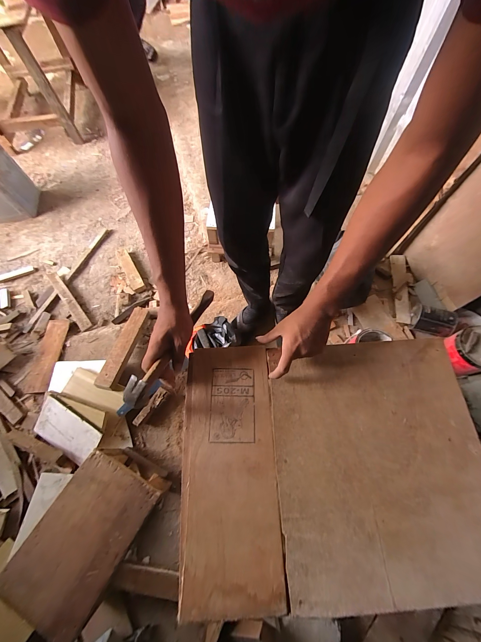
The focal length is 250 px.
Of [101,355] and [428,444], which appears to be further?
[101,355]

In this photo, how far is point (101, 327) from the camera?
3.710ft

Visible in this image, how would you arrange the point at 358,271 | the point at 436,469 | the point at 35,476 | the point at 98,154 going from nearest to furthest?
1. the point at 358,271
2. the point at 436,469
3. the point at 35,476
4. the point at 98,154

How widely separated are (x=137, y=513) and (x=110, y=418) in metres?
0.34

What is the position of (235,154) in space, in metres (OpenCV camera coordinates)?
(-0.009, -0.321, 0.485)

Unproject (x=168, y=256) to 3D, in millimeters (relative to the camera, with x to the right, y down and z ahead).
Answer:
(-114, -101, 398)

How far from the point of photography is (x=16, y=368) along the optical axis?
1.03m

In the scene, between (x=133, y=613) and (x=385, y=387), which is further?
(x=133, y=613)

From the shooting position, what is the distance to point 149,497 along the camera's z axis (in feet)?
2.15

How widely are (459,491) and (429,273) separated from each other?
3.025 ft

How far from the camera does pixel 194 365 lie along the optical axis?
48.5 centimetres

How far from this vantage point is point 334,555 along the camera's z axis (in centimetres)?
36.9

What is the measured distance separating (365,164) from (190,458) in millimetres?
614

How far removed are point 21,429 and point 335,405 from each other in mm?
1086

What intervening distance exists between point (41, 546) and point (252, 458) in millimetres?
602

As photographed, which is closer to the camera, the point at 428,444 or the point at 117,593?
the point at 428,444

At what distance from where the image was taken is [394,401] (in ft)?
1.47

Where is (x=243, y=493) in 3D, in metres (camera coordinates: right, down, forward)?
(0.005, 0.273, 0.400)

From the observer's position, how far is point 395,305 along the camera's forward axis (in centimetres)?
109.9

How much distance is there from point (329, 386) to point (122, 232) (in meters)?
1.39

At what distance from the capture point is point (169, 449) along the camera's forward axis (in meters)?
0.89

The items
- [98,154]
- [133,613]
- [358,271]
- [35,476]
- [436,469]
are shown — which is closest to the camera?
[358,271]

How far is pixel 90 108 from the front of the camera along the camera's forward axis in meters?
1.90
